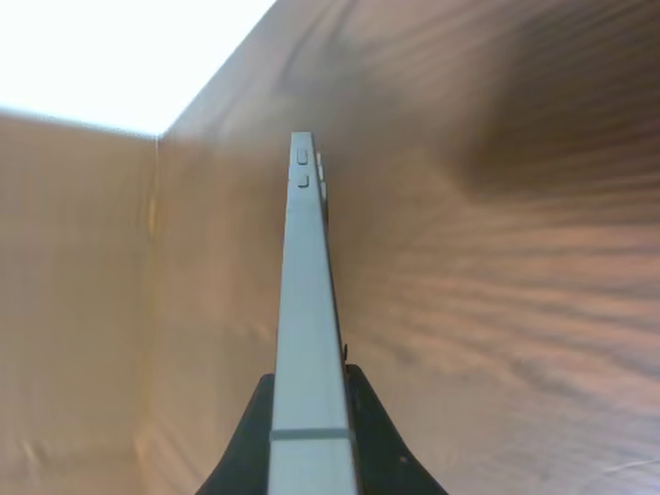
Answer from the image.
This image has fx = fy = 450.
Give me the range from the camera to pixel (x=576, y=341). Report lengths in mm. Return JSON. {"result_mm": 194}
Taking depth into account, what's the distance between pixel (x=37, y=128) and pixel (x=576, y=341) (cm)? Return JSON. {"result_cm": 86.5}
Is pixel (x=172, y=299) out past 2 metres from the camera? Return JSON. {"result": false}
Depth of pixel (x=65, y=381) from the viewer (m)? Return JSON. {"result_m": 0.755}
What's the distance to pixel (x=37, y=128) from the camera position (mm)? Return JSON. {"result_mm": 745}
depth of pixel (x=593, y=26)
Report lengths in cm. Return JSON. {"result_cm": 19.4}
